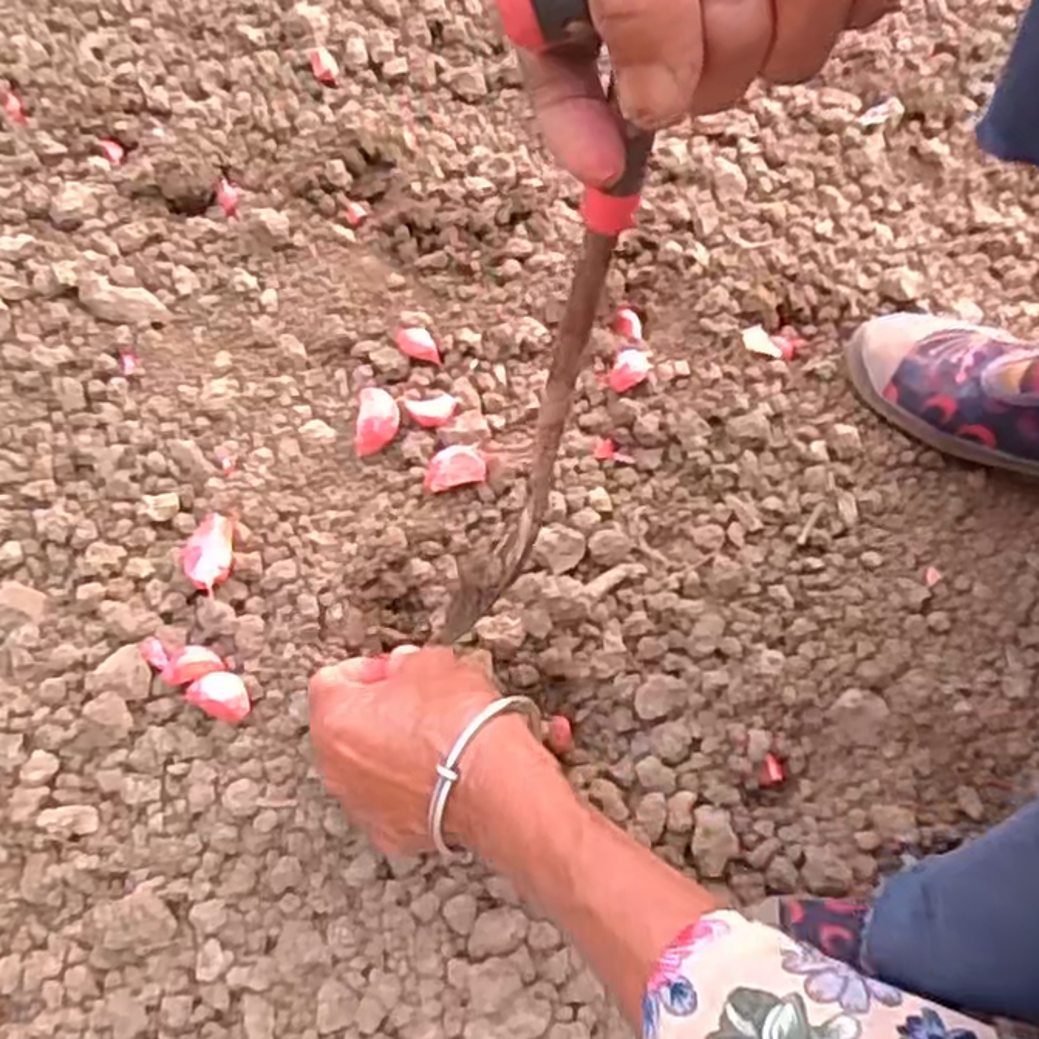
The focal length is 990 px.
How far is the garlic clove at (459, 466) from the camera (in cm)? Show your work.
Opposite edges: (424, 474), (486, 459)
Actual size ≈ 3.4 cm
Size in the image = √((486 − 424)² + (474 − 459)²) = 64 px
Depth = focal length × actual size ÷ size in the image = 990 × 3.4 ÷ 64 = 52.6 cm
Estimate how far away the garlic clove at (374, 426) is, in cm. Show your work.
Opposite edges: (378, 387), (370, 456)
Actual size ≈ 3.8 cm
Size in the image = √((378 − 370)² + (456 − 387)²) = 69 px
Depth = focal length × actual size ÷ size in the image = 990 × 3.8 ÷ 69 = 54.5 cm
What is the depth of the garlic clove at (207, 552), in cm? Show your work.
Opposite edges: (226, 516), (194, 588)
Actual size ≈ 3.9 cm
Size in the image = √((226 − 194)² + (588 − 516)²) = 79 px
Depth = focal length × actual size ÷ size in the image = 990 × 3.9 ÷ 79 = 48.9 cm
